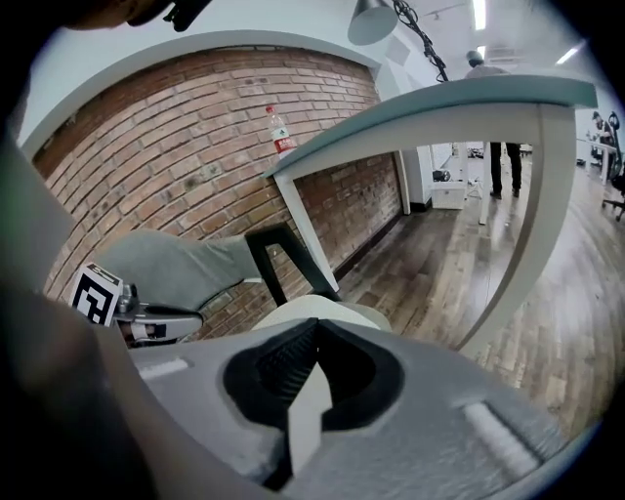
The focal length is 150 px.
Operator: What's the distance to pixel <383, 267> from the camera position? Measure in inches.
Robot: ~36.0 in
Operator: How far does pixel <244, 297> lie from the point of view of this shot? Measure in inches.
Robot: ~24.5 in
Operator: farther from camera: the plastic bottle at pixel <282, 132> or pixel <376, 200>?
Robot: pixel <376, 200>
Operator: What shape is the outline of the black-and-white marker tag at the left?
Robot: Roughly square
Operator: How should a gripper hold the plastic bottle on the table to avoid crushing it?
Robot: Gently, around its sides
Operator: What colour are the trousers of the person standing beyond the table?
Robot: The trousers are black.
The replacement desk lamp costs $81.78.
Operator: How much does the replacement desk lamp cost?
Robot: $81.78
